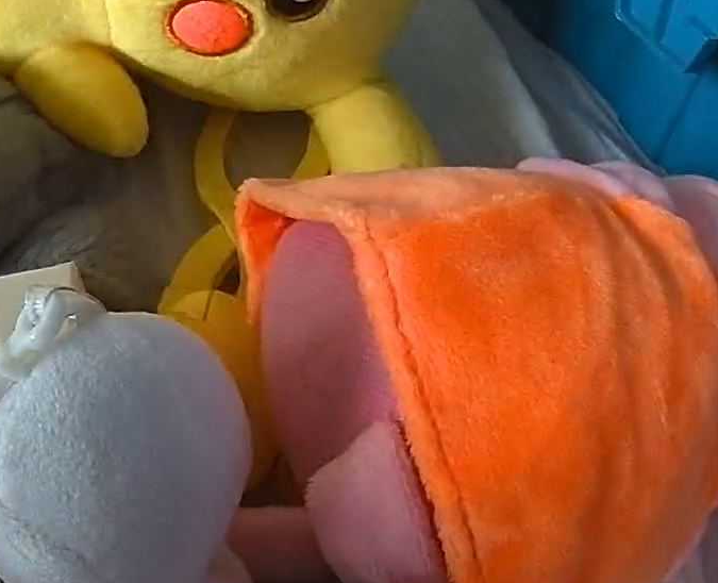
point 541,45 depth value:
33.2 centimetres
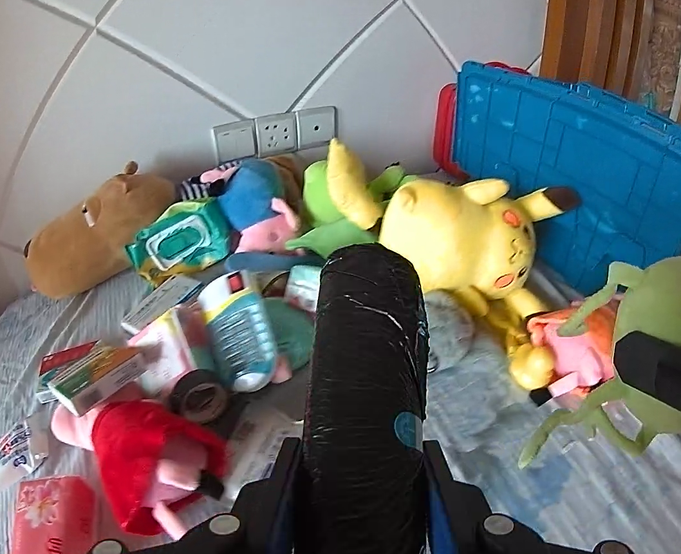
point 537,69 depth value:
93.8 centimetres
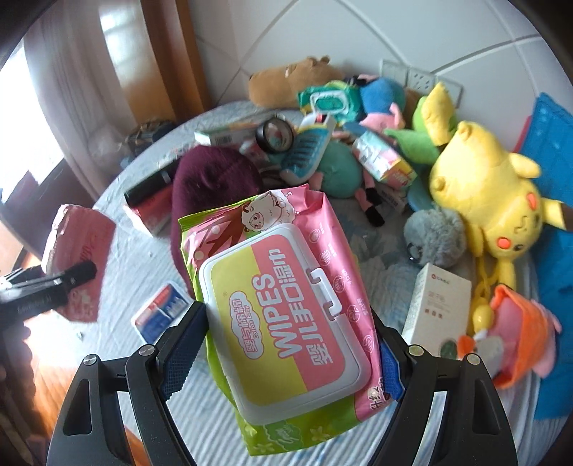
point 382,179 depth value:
25.9 centimetres
